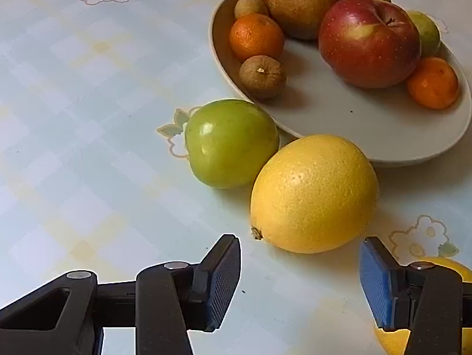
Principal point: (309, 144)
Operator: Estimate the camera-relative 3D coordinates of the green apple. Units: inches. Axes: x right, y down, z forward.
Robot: -1.2, 0.1, 8.3
